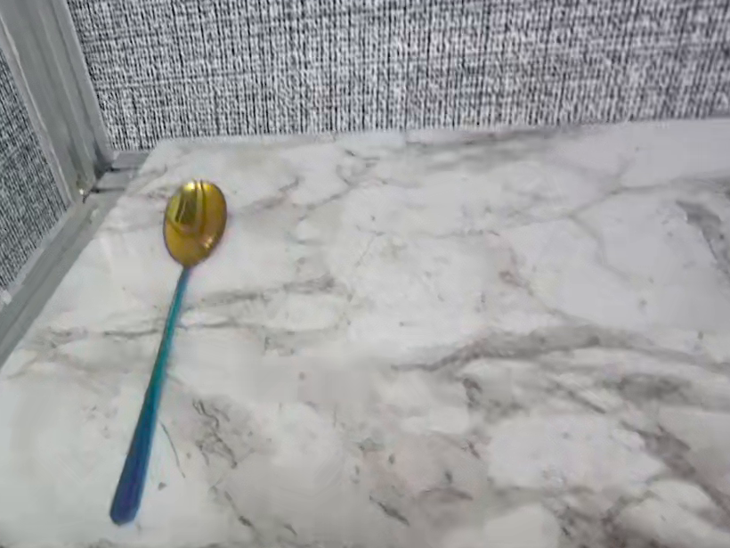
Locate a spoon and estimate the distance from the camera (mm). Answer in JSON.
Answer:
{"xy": [156, 374], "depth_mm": 250}

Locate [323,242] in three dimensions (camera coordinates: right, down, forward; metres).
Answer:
(-0.024, -0.015, 0.322)

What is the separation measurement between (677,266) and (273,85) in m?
0.268

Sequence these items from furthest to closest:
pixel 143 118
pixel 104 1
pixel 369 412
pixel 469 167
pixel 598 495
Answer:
pixel 143 118
pixel 104 1
pixel 469 167
pixel 369 412
pixel 598 495

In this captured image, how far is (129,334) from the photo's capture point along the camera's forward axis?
273 millimetres

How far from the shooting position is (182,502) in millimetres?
207

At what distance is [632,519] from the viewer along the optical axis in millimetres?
211

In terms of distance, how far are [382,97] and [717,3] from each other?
7.45 inches

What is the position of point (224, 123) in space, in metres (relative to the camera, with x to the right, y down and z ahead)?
(-0.107, -0.105, 0.448)

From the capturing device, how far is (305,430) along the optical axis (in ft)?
0.760

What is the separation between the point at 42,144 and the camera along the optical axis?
1.365ft

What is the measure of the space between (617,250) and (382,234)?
104 millimetres

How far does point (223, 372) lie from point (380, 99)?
0.780ft

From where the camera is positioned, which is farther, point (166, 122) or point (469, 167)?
point (166, 122)

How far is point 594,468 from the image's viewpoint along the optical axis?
225 millimetres

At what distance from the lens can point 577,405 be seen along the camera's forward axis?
0.244 m

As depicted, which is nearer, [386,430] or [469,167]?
[386,430]

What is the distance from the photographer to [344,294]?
0.291 metres
